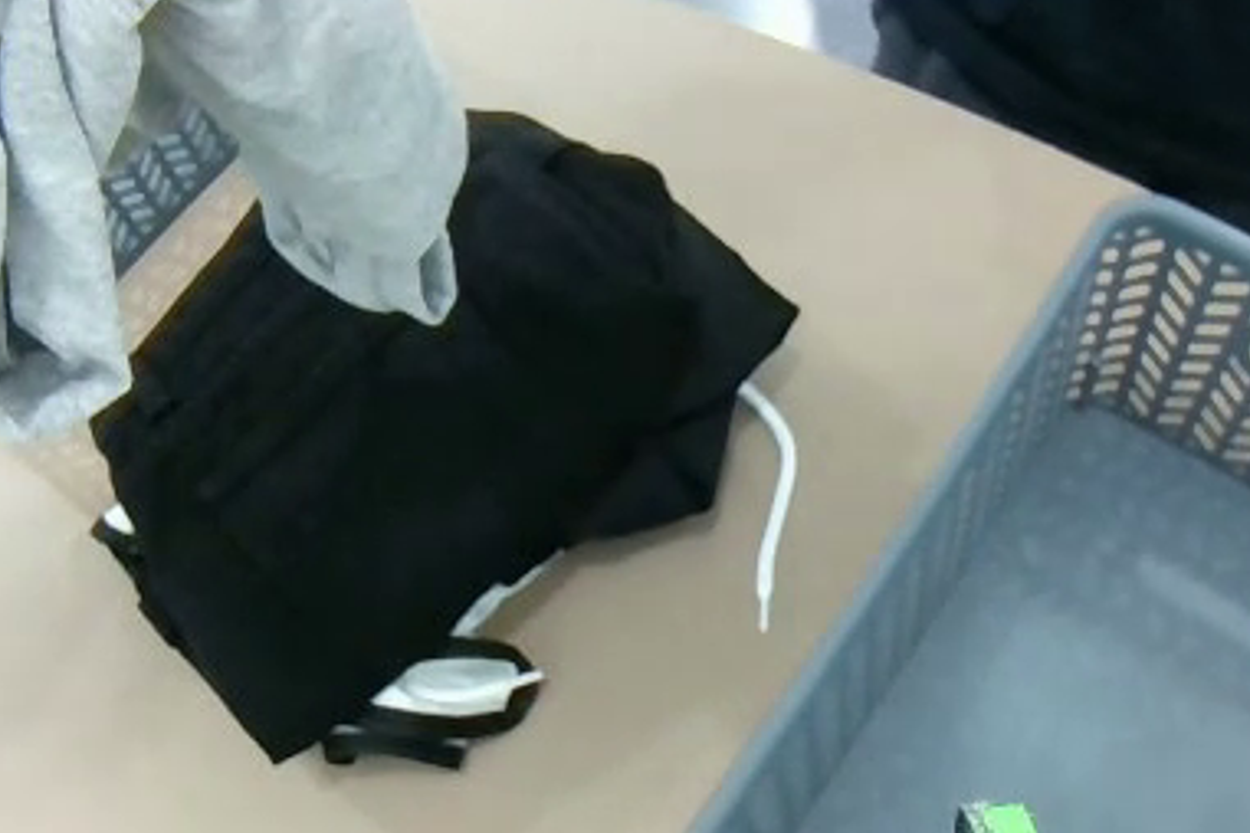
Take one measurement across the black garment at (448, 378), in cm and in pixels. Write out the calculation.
True span ≈ 26.3 cm
Opposite edges: (133, 570), (700, 226)
Span in the image = √((700 − 133)² + (570 − 226)²) = 663 px
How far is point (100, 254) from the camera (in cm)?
23.0
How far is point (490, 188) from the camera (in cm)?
44.0
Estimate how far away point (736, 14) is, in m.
1.844
